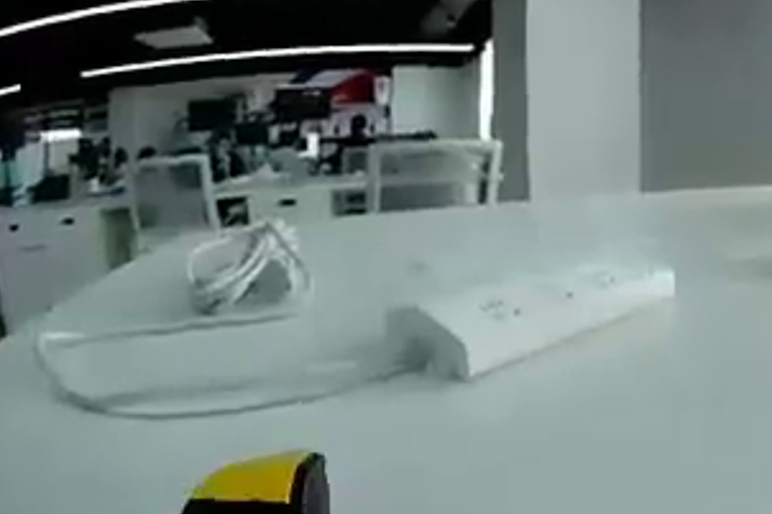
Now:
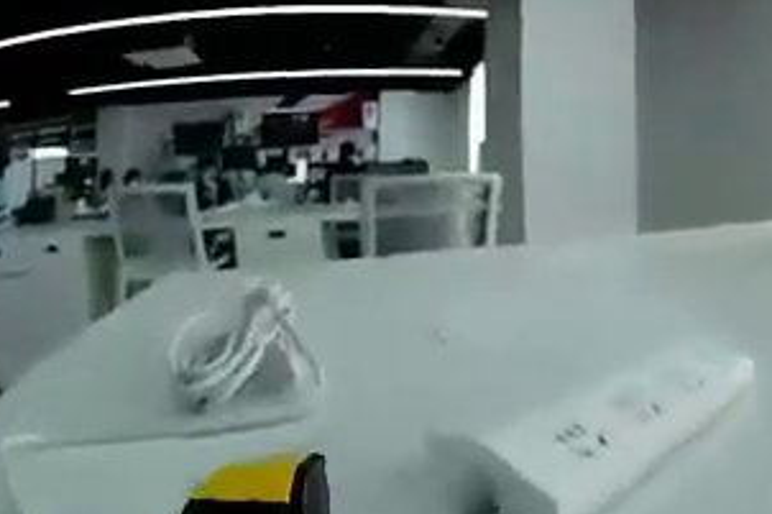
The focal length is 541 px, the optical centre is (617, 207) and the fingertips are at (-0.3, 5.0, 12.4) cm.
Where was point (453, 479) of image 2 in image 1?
[401, 348]
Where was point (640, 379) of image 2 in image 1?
[565, 277]
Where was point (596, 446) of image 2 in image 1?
[510, 315]
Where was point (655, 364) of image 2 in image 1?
[583, 269]
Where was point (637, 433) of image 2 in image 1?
[550, 311]
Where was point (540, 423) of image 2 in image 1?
[471, 297]
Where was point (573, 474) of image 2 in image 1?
[487, 333]
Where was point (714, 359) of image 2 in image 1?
[636, 267]
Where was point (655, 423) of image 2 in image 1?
[568, 306]
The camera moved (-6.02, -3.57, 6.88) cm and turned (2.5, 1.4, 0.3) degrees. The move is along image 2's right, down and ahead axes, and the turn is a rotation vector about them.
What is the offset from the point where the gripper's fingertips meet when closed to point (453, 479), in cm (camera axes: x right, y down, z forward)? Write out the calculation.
Match in image 1: (401, 348)
Lens distortion: too large to triangulate
Estimated depth: about 24.4 cm
Right of the camera: about -8.4 cm
Down from the camera: about 14.0 cm
From the fingertips = (right, down, depth) - fingertips = (-8.4, 14.0, 24.4) - (-0.3, 5.0, 12.4) = (-8.1, 9.0, 12.0) cm
Would closing now pinch that exact spot? no
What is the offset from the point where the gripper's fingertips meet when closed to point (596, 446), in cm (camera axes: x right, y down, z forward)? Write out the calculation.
Match in image 1: (510, 315)
Lens distortion: too large to triangulate
Estimated depth: about 24.5 cm
Right of the camera: about -1.0 cm
Down from the camera: about 11.6 cm
From the fingertips = (right, down, depth) - fingertips = (-1.0, 11.6, 24.5) - (-0.3, 5.0, 12.4) = (-0.7, 6.6, 12.1) cm
Would closing now pinch that exact spot? no
